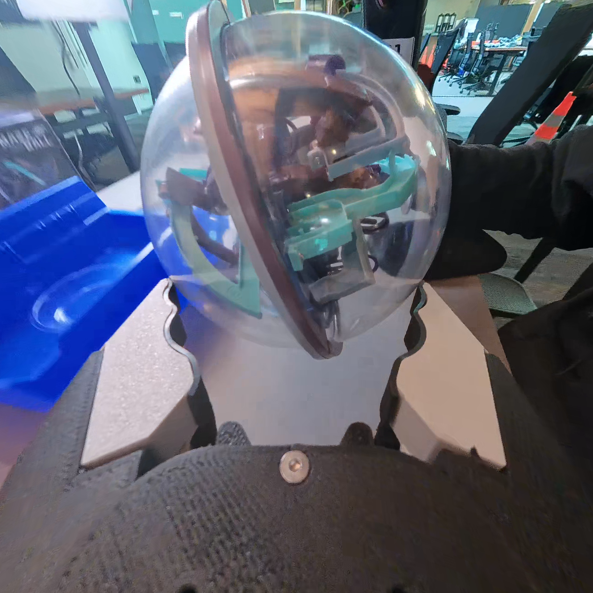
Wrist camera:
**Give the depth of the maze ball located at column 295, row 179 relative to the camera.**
8.2cm

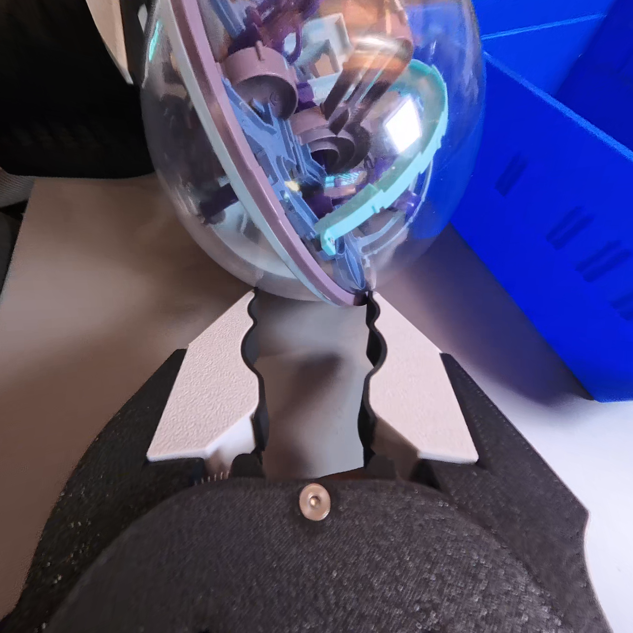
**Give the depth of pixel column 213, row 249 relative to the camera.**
11.2cm

